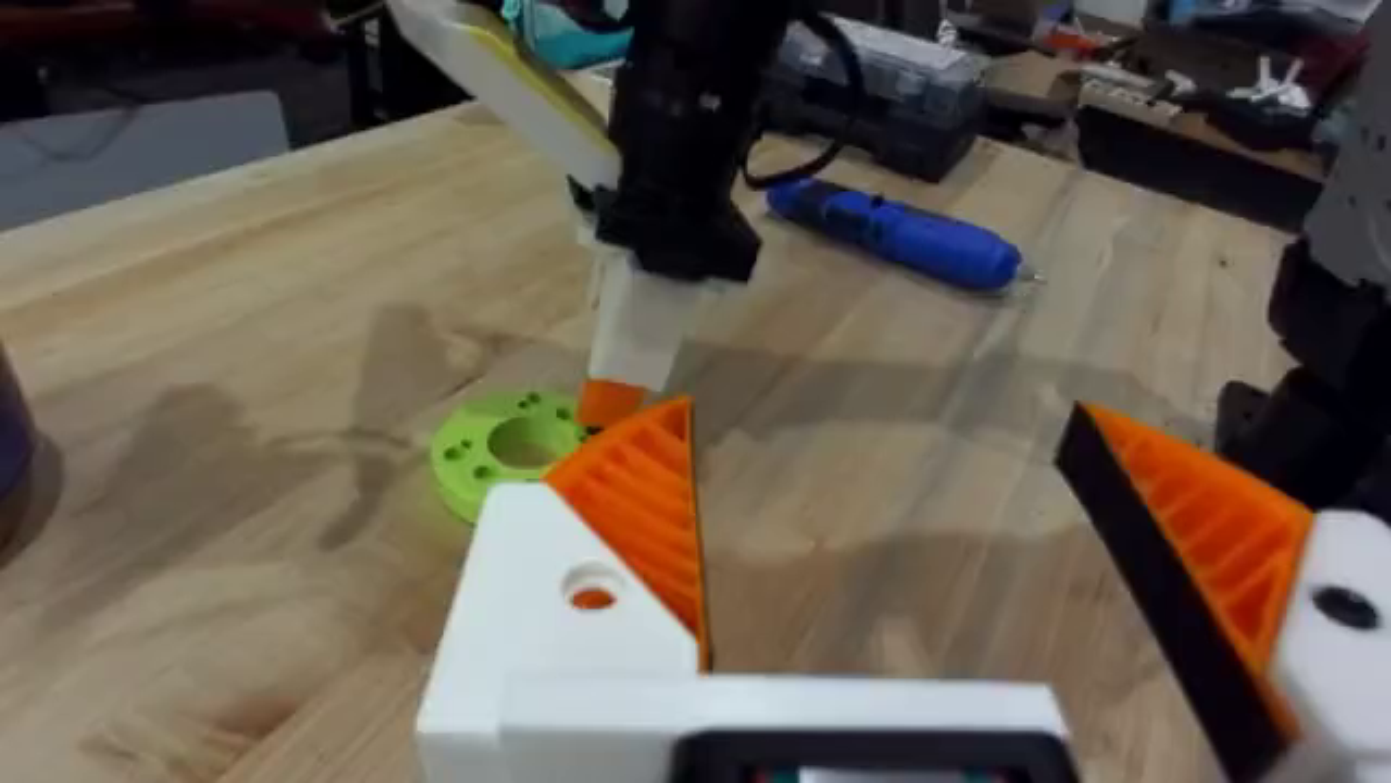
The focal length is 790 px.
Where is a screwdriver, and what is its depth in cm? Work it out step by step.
Location: (920, 240)
Edge pixels: (894, 262), (913, 207)
Apparent size = sqrt((913 - 894)**2 + (262 - 207)**2) = 58 px
True size ~ 4.5 cm
Distance = focal length * true size / apparent size = 790 * 4.5 / 58 = 61.3 cm
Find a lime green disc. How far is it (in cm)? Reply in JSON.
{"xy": [509, 433], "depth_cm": 39.6}
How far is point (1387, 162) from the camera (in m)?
0.33
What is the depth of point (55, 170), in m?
1.28
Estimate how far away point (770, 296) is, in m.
0.57
